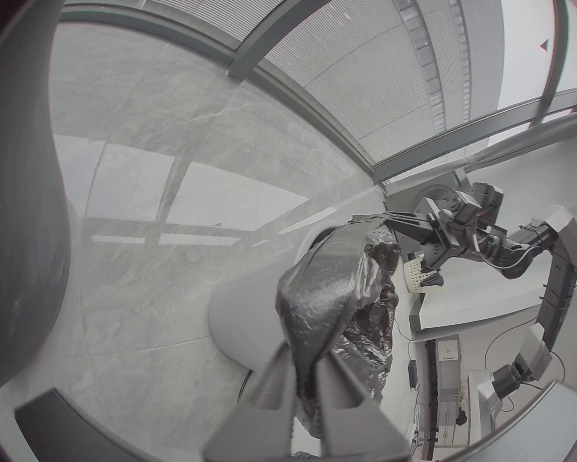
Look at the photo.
From the lens, the surface at (213, 363) is about 0.255 metres away.
From the lens, the surface at (249, 125) is about 0.529 metres away.
From the lens, the surface at (254, 137) is about 0.527 metres away.
From the lens, the surface at (293, 101) is about 0.784 metres away.
